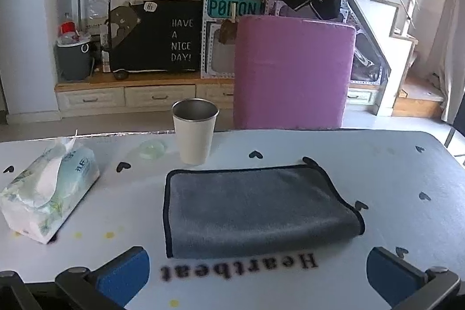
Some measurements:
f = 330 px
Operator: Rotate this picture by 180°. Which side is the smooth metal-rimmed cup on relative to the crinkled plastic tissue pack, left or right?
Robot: left
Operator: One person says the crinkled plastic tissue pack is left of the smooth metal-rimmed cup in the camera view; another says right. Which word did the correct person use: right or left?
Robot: left
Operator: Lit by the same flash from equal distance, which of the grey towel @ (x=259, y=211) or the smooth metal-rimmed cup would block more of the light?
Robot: the grey towel
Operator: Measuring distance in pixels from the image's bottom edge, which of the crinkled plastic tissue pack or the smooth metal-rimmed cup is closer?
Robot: the crinkled plastic tissue pack
